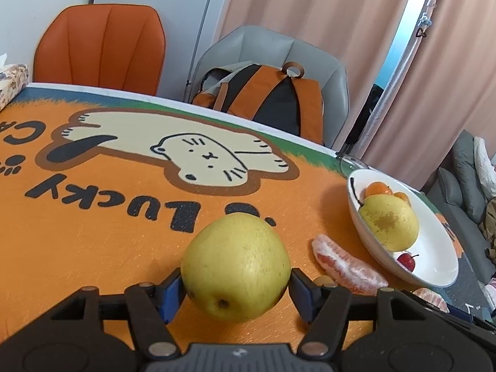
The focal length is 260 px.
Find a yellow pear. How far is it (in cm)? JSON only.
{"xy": [235, 267], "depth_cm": 12.0}
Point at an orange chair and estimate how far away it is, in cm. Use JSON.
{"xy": [101, 44], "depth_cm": 68.9}
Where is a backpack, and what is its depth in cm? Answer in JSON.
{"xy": [265, 96], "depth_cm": 63.0}
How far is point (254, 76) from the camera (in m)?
0.643
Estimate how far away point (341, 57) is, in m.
1.198
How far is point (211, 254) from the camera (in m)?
0.125
